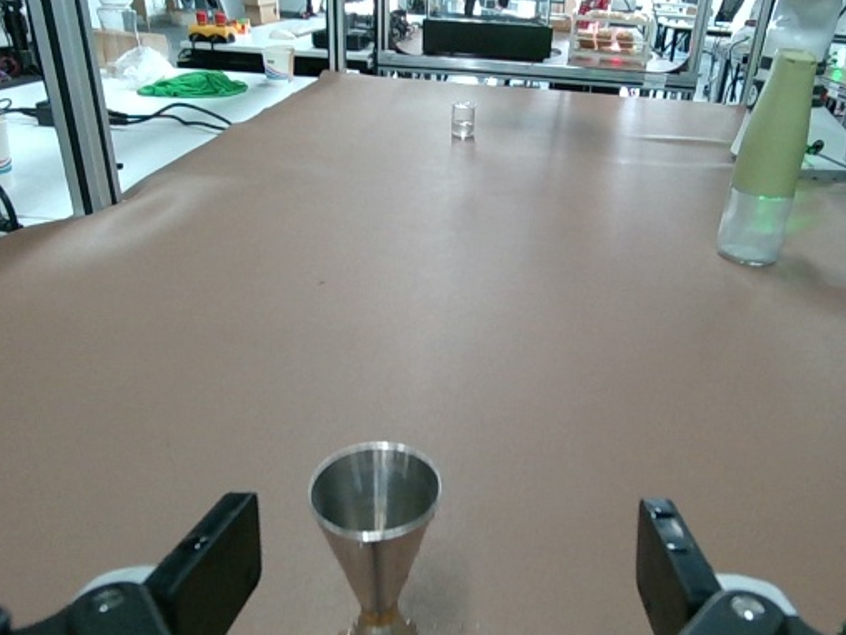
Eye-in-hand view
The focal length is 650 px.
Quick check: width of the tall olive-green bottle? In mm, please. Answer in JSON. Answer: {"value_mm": 68}
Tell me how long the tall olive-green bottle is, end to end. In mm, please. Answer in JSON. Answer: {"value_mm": 236}
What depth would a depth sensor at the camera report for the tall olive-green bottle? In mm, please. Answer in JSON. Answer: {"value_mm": 701}
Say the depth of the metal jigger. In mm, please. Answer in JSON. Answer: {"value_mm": 249}
